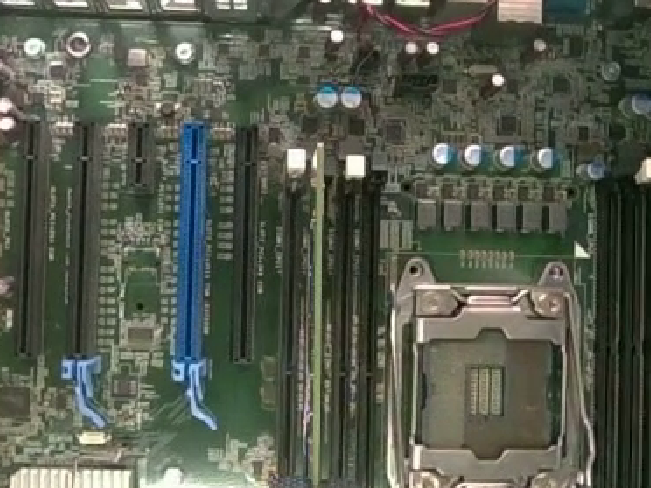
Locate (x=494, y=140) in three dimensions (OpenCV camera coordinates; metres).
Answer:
(0.067, -0.041, 0.281)

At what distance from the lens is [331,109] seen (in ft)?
0.893

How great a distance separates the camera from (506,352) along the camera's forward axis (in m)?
0.276

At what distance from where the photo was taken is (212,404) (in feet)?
0.873

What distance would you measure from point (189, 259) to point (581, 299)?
15.7 centimetres

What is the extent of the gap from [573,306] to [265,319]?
122 millimetres

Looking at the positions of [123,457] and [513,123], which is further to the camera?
[513,123]

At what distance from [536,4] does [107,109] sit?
0.166 meters

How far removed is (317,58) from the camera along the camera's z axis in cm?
27.5

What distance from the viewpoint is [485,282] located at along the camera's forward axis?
279mm

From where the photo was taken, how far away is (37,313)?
0.842 ft

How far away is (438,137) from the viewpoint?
0.279 m

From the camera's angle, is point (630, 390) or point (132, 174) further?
point (630, 390)

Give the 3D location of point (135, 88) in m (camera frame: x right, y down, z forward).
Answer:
(-0.075, -0.061, 0.267)

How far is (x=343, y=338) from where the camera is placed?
0.270m

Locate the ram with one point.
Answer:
(317, 320)

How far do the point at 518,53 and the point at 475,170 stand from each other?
0.051 m
